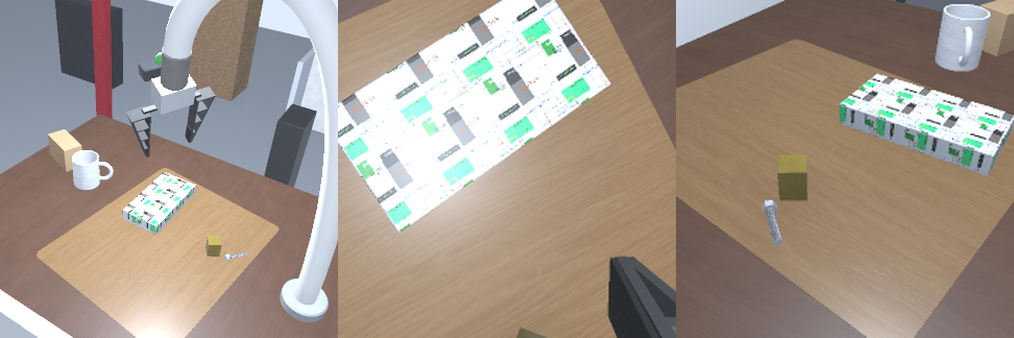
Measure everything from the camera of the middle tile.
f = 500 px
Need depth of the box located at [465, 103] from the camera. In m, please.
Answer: Roughly 0.343 m.
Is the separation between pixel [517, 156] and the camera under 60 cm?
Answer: Yes.
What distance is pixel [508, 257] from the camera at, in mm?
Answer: Roughly 379 mm.
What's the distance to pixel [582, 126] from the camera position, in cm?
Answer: Roughly 38.9 cm.
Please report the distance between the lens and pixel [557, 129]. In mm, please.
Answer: Roughly 386 mm.
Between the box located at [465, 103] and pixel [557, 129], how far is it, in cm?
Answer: Roughly 8.1 cm.
